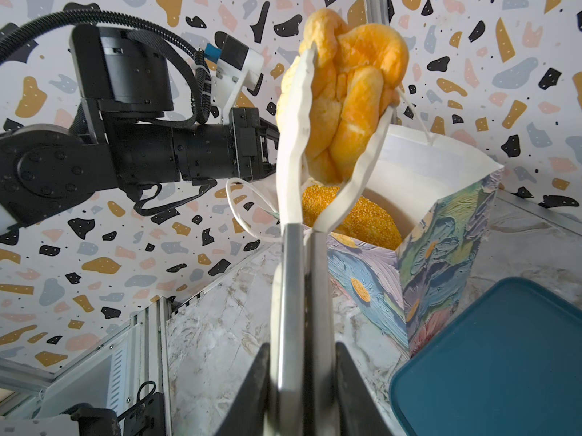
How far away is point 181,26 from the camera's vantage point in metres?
0.414

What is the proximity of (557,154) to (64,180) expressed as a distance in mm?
633

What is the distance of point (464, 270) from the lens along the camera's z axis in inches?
11.02

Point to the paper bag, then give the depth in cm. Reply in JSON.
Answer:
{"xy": [446, 242], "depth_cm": 21.7}

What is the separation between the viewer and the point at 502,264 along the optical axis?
15.03 inches

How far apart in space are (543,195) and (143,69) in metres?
0.623

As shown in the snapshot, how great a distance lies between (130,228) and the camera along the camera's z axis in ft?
1.731

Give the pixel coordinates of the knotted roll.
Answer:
[348,98]

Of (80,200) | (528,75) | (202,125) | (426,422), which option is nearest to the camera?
(80,200)

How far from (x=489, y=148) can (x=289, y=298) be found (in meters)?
0.573

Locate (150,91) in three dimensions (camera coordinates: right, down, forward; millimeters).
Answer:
(-124, -106, 224)

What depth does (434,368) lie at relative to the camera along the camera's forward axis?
0.327m

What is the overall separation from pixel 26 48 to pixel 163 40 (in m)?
0.310

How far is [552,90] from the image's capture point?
0.337 m

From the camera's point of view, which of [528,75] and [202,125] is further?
[528,75]

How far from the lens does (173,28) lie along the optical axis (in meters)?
0.411

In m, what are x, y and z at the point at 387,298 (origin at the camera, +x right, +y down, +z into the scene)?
(0.104, 0.080, 0.256)

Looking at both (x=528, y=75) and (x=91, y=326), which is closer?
(x=528, y=75)

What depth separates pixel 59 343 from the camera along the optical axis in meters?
0.577
